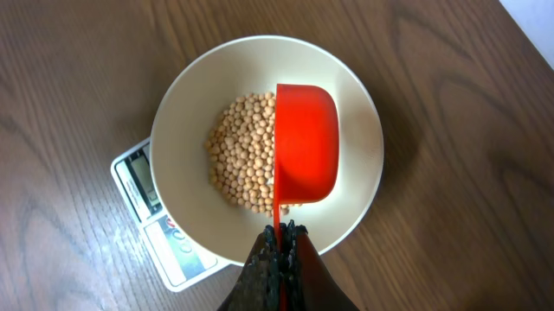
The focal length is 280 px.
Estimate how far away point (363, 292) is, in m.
0.281
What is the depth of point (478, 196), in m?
0.287
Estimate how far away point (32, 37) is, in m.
0.332
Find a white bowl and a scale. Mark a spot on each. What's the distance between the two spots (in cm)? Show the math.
White bowl: pixel (256, 61), depth ≈ 23.0 cm
Scale: pixel (185, 263), depth ≈ 27.5 cm
Difference in the image plane ≈ 19.7 cm
Depth difference = 27.5 - 23.0 = 4.5 cm
Straight-line distance = √(difference in the image plane² + depth difference²) = √(19.7² + 4.5²) = 20.2 cm
